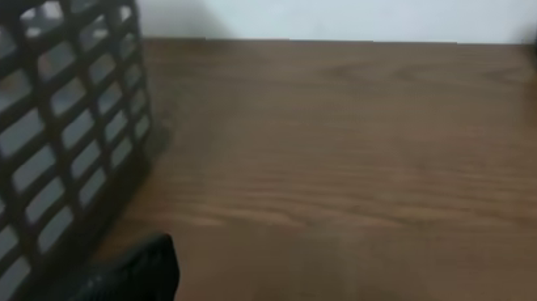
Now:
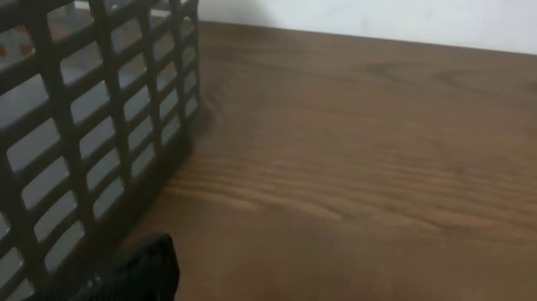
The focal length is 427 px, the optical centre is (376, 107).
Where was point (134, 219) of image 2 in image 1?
[89, 248]
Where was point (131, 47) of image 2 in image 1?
[63, 72]
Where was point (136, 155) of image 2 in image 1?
[84, 181]
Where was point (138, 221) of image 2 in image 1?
[94, 250]
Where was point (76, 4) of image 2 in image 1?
out of view
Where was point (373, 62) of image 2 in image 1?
[333, 64]
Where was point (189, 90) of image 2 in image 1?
[138, 110]
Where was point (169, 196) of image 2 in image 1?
[127, 221]
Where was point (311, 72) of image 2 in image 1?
[270, 80]
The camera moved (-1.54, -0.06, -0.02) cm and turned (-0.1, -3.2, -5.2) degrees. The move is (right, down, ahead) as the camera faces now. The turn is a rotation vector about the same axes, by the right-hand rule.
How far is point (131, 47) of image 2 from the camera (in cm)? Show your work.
In image 1: (63, 72)
Lens distortion: small
With the camera's turn undone = (63, 72) rotated by (0.1, 3.2, 5.2) degrees = (102, 46)
Disparity in x = 102 - 131 = -29 px
Pixels from centre = 102 - 376 = -274 px
Depth = (focal length × move right - pixels from centre × move ahead) / disparity = (427 × (-1.54) - (-274) × (-0.02)) / (-29) = (-657.58 - 5.48) / (-29) = -663.06 / (-29) = 22.9 cm
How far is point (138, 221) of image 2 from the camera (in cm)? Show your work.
In image 1: (94, 250)
Lens distortion: small
With the camera's turn undone = (94, 250) rotated by (0.1, 3.2, 5.2) degrees = (116, 220)
Disparity in x = 116 - 138 = -22 px
Pixels from centre = 116 - 376 = -260 px
Depth = (focal length × move right - pixels from centre × move ahead) / disparity = (427 × (-1.54) - (-260) × (-0.02)) / (-22) = (-657.58 - 5.2) / (-22) = -662.78 / (-22) = 30.1 cm
